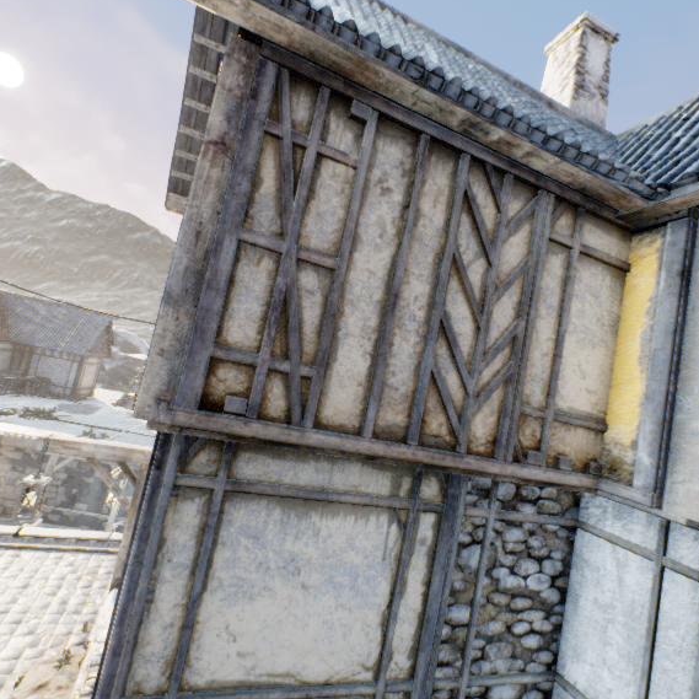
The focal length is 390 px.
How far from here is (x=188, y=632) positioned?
330 cm

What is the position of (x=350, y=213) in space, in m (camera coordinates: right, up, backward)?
(0.00, 1.13, -3.26)

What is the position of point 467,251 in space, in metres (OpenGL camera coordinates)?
(1.10, 0.92, -3.74)

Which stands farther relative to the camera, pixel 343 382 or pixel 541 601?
pixel 541 601

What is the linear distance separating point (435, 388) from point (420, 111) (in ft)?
7.88

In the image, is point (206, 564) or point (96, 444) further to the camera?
point (96, 444)

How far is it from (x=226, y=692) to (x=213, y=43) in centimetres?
776

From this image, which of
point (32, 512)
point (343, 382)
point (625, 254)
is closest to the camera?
point (343, 382)

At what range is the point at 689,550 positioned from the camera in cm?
398

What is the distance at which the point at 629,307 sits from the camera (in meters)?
4.43

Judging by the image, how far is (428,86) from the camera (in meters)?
3.17

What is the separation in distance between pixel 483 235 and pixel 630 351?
6.95ft

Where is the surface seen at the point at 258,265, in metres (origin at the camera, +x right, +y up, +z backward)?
(-0.71, 0.65, -3.01)

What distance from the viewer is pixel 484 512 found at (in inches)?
176

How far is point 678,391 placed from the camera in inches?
154

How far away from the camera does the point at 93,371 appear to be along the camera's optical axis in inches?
1080

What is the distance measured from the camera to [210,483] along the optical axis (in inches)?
133

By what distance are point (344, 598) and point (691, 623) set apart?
10.7 ft

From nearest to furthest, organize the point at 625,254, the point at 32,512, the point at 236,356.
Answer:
the point at 236,356 < the point at 625,254 < the point at 32,512

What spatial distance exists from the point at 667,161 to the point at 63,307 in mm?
32321

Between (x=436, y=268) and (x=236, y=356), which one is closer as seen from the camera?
(x=236, y=356)

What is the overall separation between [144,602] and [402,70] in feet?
15.4

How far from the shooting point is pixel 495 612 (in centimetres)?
455
